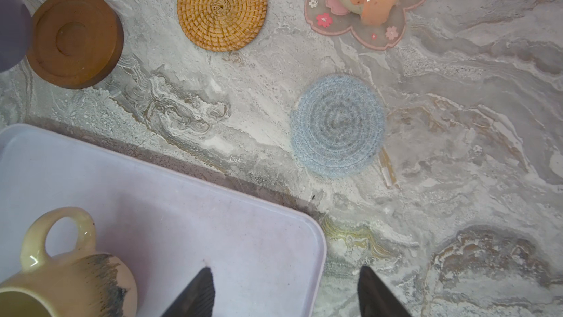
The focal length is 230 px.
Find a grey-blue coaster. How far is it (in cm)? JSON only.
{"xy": [337, 126], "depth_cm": 25.6}
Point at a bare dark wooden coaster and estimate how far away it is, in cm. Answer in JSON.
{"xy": [74, 39], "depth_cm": 27.2}
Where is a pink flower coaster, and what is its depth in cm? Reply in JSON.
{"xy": [379, 34], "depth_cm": 27.0}
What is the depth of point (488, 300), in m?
0.238
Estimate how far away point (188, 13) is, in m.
0.274
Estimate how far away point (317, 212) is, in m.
0.251
